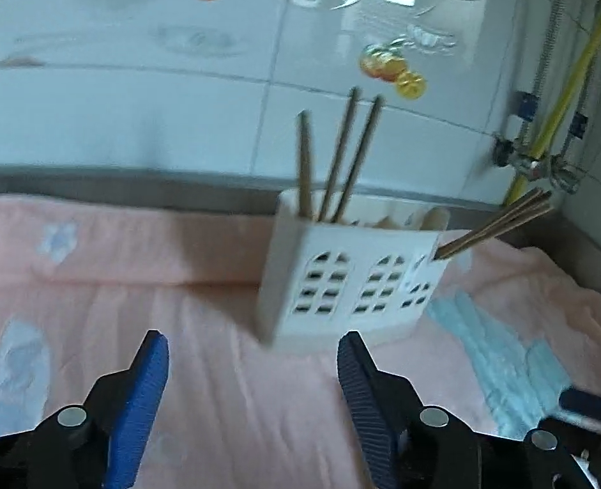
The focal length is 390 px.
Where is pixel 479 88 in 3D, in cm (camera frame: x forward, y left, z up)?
(47.5, -25.3, 21.1)

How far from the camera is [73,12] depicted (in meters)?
0.276

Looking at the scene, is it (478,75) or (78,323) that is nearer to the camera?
(78,323)

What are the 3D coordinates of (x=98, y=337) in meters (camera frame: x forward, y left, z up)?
(0.319, 0.183, -0.087)

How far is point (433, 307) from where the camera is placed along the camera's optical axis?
1.673ft

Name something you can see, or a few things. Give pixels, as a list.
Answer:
- yellow hose (578,77)

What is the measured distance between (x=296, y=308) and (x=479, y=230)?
20.5 centimetres

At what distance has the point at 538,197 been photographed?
1.136ft

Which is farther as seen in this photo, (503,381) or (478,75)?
(478,75)

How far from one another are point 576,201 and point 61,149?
2.854ft

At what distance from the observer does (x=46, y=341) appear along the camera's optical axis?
0.294m

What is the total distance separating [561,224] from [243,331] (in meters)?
0.680

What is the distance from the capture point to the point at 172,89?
0.356m

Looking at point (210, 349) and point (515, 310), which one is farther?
point (515, 310)

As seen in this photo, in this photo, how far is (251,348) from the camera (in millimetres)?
367

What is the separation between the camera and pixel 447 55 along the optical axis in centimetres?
43.3

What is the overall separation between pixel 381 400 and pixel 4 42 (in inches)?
16.44

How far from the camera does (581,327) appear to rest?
0.509 metres
